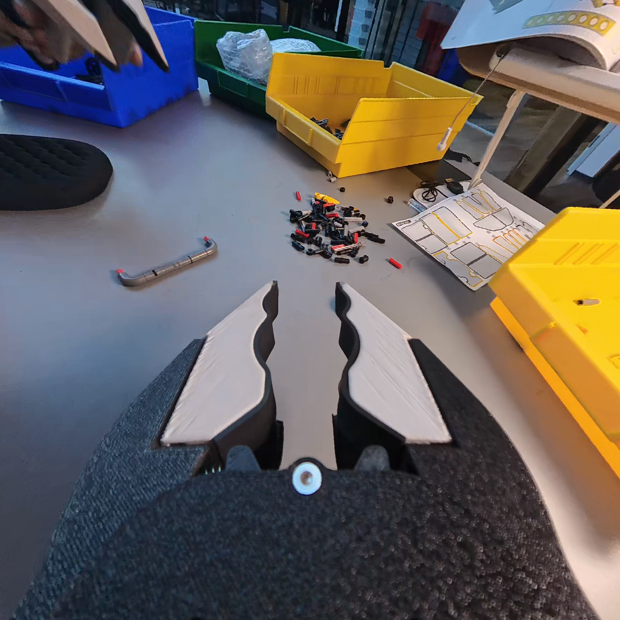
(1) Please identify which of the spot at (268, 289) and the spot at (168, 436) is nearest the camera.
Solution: the spot at (168, 436)
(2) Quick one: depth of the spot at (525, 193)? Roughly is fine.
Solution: about 70 inches
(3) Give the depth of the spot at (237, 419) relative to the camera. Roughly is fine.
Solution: about 3 inches
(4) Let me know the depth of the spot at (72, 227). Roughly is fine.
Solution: about 10 inches
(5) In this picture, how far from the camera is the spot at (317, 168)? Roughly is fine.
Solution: about 16 inches
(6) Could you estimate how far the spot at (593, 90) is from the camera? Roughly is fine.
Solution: about 9 inches
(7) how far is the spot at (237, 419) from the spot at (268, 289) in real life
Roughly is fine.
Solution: about 3 inches
